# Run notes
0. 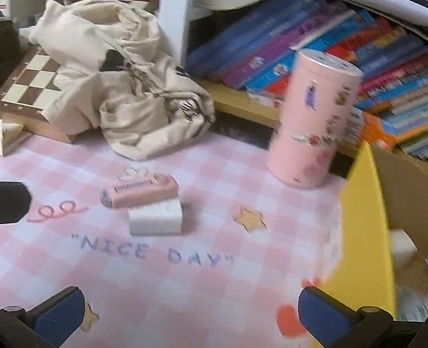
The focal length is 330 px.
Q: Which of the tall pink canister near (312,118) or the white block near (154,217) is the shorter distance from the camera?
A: the white block
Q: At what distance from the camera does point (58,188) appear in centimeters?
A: ~35 cm
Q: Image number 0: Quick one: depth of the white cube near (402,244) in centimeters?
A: ~31 cm
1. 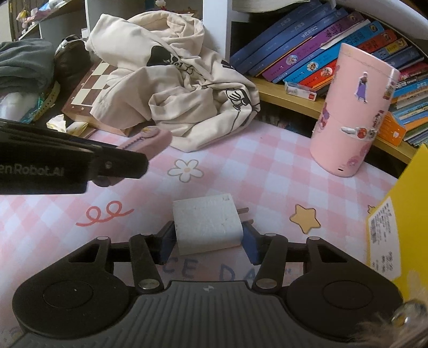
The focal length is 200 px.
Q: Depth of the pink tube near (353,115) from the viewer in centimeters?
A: ~17 cm
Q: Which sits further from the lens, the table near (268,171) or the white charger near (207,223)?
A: the table
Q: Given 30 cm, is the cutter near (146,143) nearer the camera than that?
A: yes
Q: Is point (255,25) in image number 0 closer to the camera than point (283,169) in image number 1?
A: no
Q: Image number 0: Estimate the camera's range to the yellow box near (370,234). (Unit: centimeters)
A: ~22 cm
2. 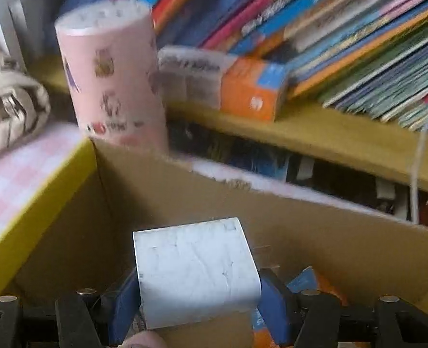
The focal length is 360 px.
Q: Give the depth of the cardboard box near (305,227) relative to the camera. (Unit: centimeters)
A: ~20 cm
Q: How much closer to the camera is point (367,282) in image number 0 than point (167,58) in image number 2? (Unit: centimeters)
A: 19 cm
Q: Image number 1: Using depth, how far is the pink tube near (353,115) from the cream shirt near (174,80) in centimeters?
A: ~23 cm
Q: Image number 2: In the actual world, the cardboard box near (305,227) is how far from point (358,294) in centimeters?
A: ~7 cm
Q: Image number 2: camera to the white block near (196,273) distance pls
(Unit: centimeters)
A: ~13 cm
